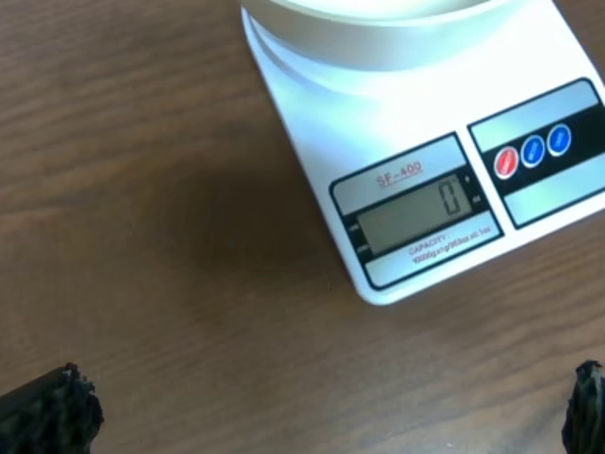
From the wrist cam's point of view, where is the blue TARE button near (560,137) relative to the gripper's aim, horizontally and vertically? About 10.9 cm right and 0.4 cm up.
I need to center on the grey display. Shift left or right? I'd say right.
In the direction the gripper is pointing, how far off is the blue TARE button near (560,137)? 16.6 cm.
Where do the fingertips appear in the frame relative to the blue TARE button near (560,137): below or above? The fingertips appear below the blue TARE button near (560,137) in the frame.
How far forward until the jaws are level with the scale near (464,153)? Close to 16.1 cm.
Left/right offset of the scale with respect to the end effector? Roughly 6.2 cm right for the scale.
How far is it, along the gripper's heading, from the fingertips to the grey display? The grey display is 14.7 cm ahead.
